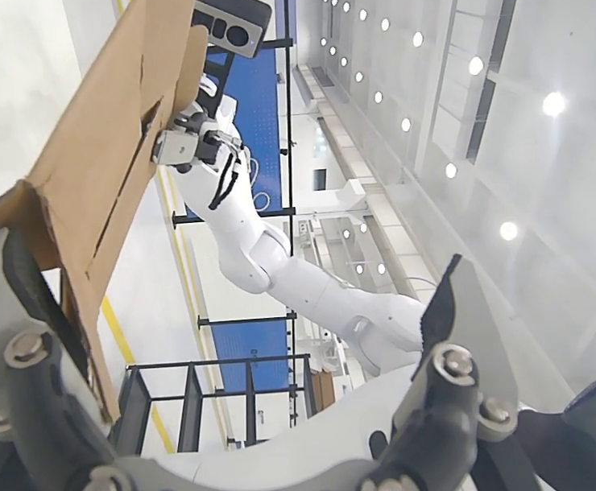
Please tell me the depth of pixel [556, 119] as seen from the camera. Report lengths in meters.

3.596 m

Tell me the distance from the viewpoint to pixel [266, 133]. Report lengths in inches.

121.4 in

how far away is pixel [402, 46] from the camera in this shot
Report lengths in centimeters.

561.4 cm

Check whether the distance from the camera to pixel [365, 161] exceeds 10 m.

Nope

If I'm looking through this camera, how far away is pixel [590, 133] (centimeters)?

332.2 cm

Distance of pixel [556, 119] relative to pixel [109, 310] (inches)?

156.4 in

